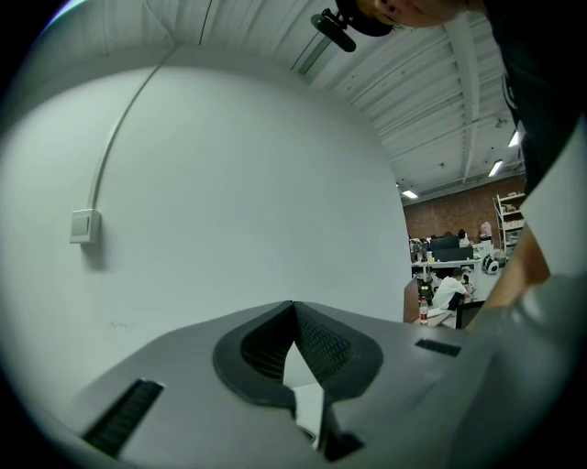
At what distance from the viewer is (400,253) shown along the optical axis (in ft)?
3.31

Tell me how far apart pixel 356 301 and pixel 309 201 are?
1.737 ft

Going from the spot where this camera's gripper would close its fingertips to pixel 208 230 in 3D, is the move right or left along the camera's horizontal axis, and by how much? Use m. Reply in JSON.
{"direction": "left", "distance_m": 0.241}

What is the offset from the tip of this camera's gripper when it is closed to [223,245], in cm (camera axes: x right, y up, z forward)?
(-20.3, 2.5, 25.1)

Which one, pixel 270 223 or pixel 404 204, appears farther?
pixel 404 204

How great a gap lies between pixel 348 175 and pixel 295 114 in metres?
0.45

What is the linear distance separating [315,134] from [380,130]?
1666 millimetres

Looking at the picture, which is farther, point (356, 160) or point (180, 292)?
point (356, 160)

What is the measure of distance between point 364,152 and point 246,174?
0.99 meters

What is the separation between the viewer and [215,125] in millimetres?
383

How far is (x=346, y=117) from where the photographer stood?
0.92 metres

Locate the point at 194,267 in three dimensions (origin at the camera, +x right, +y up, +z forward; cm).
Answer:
(-25.8, -8.7, 31.3)

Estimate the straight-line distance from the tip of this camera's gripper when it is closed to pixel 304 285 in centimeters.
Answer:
38.6

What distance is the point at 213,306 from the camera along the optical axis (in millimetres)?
319

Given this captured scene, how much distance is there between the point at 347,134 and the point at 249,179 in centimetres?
87.5

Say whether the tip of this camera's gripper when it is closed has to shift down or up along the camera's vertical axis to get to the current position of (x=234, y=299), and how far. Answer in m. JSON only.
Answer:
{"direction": "down", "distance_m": 0.127}

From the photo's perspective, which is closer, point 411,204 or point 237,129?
point 237,129

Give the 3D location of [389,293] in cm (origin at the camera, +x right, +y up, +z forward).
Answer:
(67.0, -41.3, 81.9)

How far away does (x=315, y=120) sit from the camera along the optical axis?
26.82 inches

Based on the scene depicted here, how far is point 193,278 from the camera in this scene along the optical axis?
12.05 inches

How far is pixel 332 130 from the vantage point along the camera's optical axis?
0.75 m

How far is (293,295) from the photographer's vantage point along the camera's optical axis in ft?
1.46

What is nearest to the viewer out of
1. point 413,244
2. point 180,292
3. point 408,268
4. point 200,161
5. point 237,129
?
point 180,292

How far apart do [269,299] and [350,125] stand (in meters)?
1.33

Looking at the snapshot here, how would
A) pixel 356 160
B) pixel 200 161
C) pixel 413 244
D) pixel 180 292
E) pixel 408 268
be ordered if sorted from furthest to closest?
pixel 413 244, pixel 408 268, pixel 356 160, pixel 200 161, pixel 180 292

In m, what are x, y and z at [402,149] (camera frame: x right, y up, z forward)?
(1.930, 1.522, 1.865)

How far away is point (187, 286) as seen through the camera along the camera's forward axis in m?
0.30
